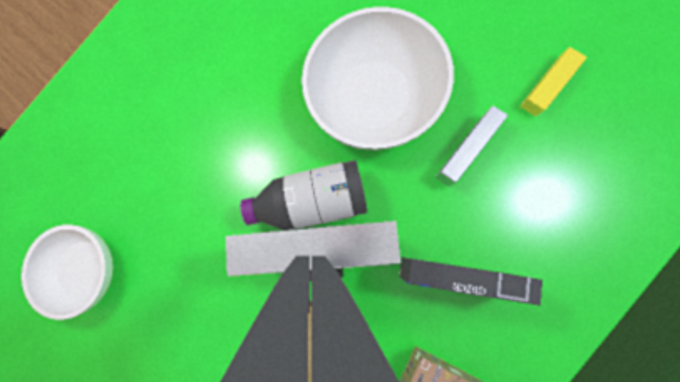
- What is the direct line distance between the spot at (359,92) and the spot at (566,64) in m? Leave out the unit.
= 0.217
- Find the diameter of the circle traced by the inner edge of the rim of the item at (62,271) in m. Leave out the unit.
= 0.096
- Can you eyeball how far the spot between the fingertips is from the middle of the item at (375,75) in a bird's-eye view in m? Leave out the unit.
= 0.191
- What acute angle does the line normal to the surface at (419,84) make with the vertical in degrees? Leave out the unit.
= 35
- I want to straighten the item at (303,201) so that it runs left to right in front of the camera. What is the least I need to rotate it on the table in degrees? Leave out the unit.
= 12
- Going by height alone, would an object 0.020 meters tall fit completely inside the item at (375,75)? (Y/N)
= Y
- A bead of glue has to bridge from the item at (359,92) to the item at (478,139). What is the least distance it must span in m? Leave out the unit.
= 0.038
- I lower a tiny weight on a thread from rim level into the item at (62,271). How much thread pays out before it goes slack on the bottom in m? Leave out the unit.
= 0.027
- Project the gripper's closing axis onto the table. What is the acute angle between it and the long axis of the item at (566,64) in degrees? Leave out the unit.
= 51
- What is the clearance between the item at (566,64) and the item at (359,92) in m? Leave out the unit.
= 0.087
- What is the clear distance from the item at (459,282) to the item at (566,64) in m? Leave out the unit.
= 0.174
